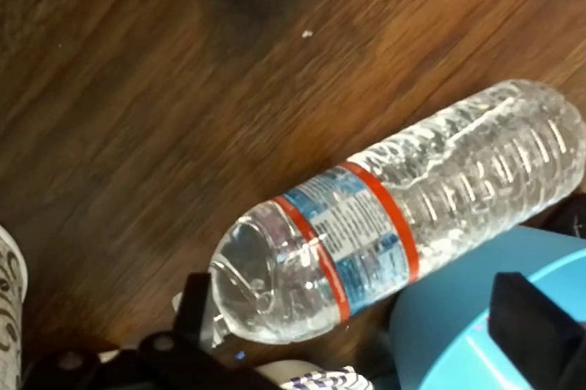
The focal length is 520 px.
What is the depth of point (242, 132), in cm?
21.8
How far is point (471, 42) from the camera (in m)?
0.241
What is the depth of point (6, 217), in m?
0.197
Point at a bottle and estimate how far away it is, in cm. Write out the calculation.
Pixel: (327, 248)
Edge pixels: (366, 149), (430, 272)
Apparent size = √((430 - 366)² + (272 - 149)²) = 139 px
Actual size ≈ 6.0 cm
Depth = focal length × actual size / apparent size = 520 × 6.0 / 139 = 22.4 cm
